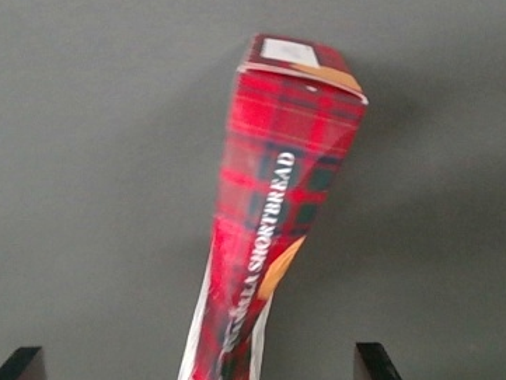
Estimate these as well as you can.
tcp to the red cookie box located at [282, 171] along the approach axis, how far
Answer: 0.8cm
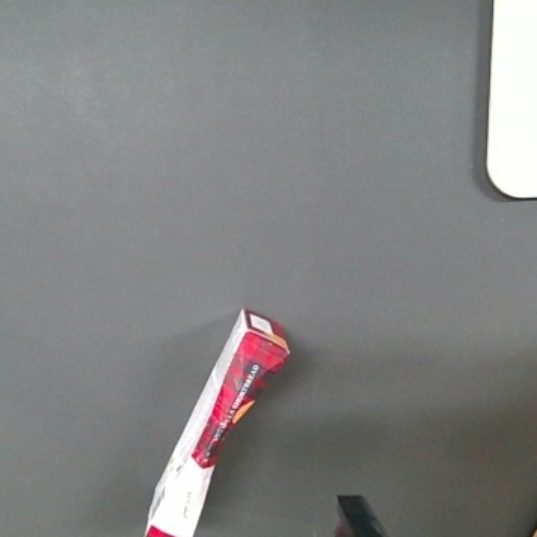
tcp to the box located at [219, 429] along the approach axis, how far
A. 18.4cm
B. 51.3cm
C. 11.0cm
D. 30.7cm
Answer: D
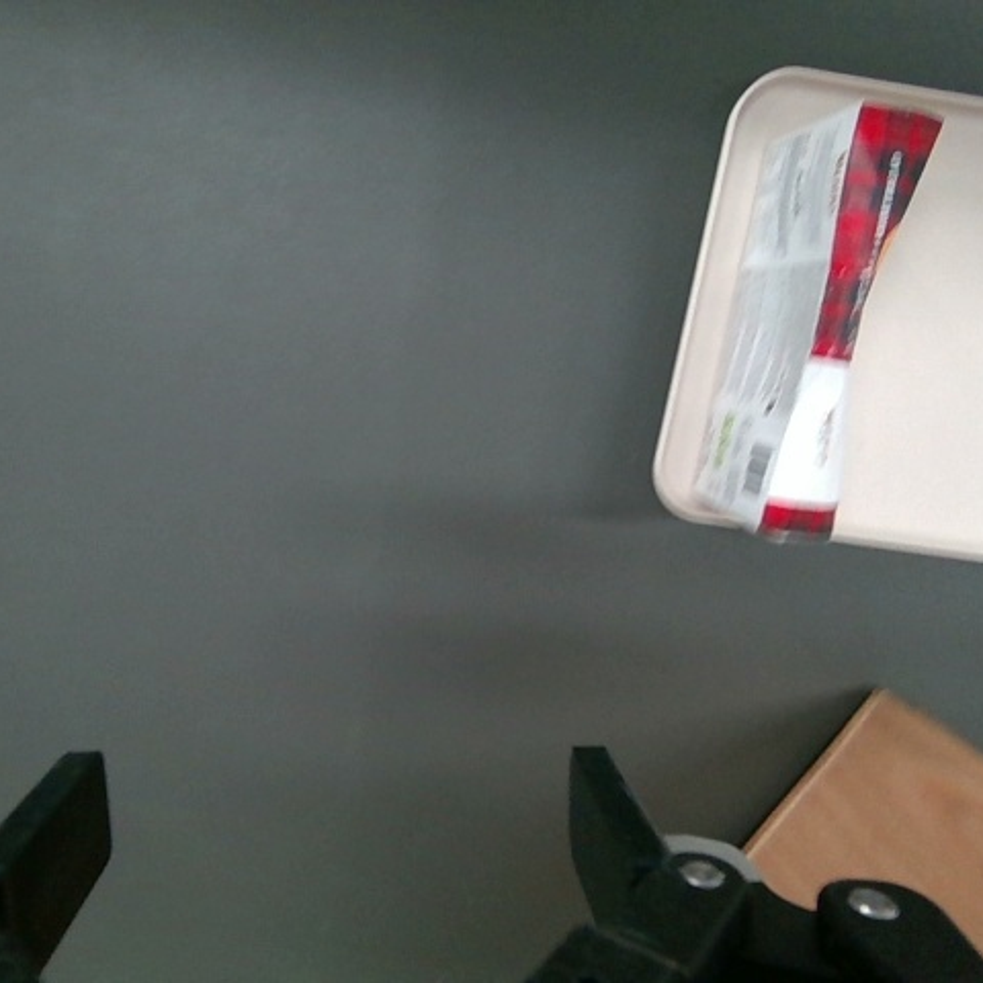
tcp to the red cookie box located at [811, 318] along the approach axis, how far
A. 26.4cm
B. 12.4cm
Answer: A
